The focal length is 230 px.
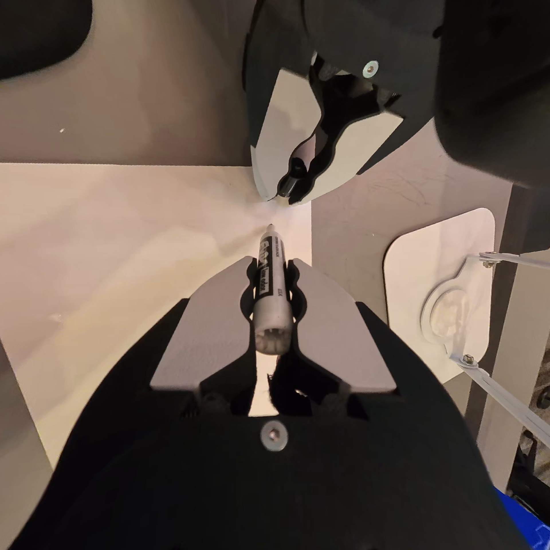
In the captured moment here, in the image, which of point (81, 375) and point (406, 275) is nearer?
point (81, 375)

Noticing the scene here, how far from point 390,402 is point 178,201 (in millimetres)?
172

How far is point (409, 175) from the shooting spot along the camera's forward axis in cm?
23.0

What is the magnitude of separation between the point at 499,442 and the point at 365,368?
0.60 m

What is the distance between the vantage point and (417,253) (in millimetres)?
253

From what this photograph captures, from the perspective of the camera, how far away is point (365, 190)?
0.714ft

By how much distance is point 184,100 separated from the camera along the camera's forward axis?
15.7 centimetres

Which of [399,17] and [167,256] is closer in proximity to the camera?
[399,17]

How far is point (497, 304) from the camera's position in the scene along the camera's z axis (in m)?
0.33

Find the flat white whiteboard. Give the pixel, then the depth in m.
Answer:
(119, 238), 0.162 m

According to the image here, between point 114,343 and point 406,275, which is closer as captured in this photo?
point 114,343

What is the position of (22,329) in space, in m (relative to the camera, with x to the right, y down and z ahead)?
(-0.171, 0.037, 0.156)

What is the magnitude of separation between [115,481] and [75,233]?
16.6cm

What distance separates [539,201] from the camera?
305mm

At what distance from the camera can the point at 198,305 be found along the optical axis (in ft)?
0.30

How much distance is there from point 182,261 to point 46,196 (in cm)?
8.9

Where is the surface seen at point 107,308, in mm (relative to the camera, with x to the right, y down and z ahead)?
(-123, 25, 170)

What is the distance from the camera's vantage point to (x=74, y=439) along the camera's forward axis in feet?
0.17
